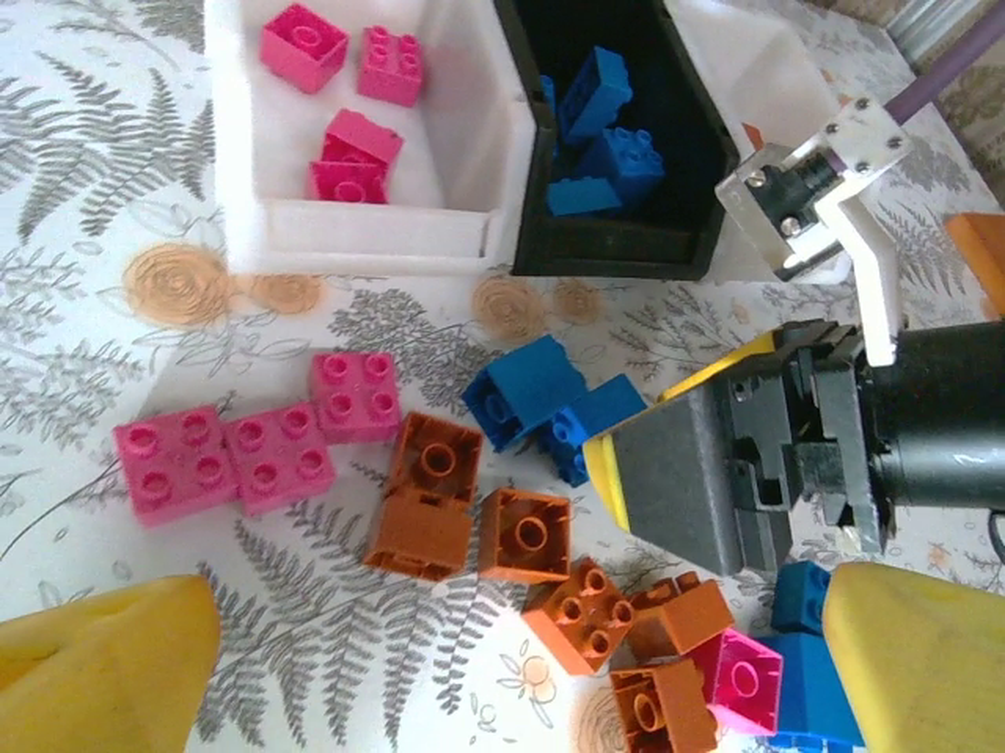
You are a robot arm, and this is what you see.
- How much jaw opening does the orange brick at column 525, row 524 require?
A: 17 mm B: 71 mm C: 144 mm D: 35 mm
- D
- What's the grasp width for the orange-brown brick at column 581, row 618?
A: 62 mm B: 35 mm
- B
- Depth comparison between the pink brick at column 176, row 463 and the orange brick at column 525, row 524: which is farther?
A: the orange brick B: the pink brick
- A
